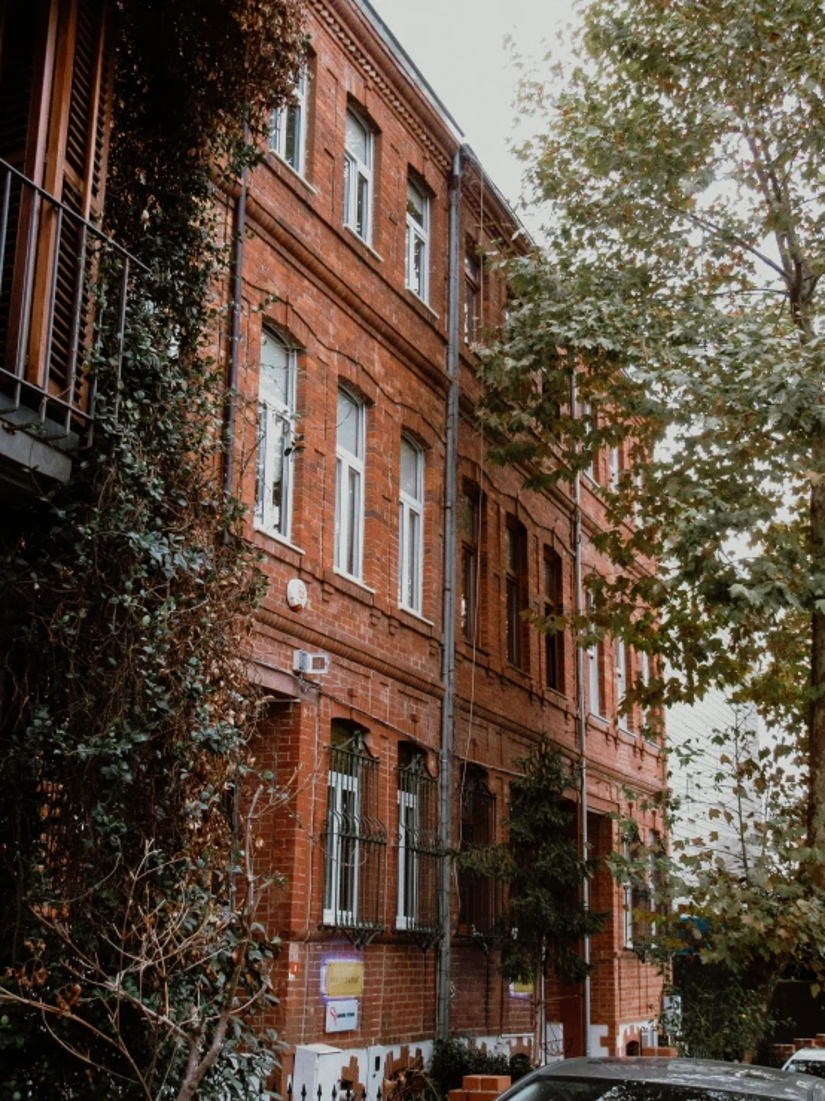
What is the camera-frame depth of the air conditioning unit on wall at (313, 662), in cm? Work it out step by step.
Opposite edges: (292, 660), (329, 665)
True size across the line of sight: about 34.7 cm
Apparent size = sqrt((329 - 292)^2 + (665 - 660)^2) = 37 px
Focal length: about 1360 px
Distance from the camera = focal length * true size / apparent size = 1360 * 34.7 / 37 = 1275.5 cm
